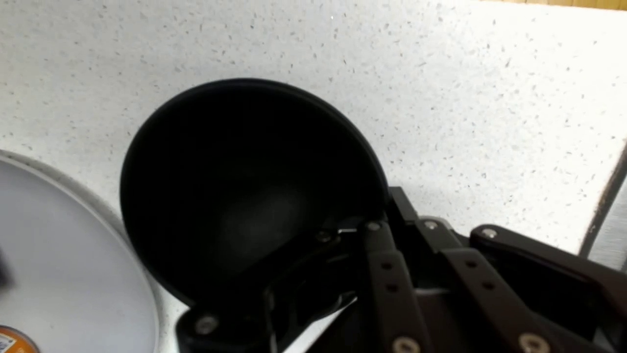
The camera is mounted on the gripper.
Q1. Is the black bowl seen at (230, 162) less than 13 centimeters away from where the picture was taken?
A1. No

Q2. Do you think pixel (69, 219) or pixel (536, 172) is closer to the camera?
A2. Pixel (536, 172) is the nearer one.

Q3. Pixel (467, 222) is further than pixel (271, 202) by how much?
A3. by 4.5 centimeters

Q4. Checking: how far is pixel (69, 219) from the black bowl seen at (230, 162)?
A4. About 17.3 centimeters, straight-line.

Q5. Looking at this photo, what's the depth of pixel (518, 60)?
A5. Close to 21.1 centimeters.

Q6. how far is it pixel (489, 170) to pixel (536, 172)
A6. Roughly 2.9 centimeters.

